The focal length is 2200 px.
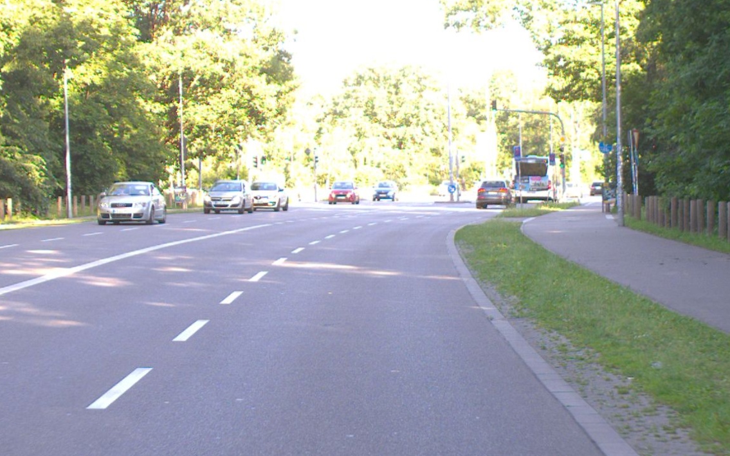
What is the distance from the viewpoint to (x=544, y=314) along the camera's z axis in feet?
85.0

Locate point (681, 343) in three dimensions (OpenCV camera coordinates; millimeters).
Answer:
(2860, 1037, 19945)

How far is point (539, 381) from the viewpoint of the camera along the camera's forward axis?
57.0 ft

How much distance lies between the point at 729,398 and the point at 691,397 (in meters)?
0.26

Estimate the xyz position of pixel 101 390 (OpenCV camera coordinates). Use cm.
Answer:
(-195, 119, 1635)

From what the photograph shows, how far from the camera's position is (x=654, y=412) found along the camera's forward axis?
1491cm

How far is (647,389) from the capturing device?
16543 millimetres

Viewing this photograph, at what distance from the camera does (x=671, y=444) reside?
13102mm

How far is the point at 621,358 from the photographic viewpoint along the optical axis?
1919 cm

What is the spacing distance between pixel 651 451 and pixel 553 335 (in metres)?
9.54

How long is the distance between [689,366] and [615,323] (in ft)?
19.7

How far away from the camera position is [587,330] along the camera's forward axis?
892 inches

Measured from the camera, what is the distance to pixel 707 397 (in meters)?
15.2

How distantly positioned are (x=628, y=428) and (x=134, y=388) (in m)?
4.06

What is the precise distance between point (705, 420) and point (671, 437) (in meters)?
0.61

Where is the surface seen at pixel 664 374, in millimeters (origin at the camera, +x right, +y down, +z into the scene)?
(2309, 1123, 17015)

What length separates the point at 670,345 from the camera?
20.1 m

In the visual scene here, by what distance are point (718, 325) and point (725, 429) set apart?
10.3 metres
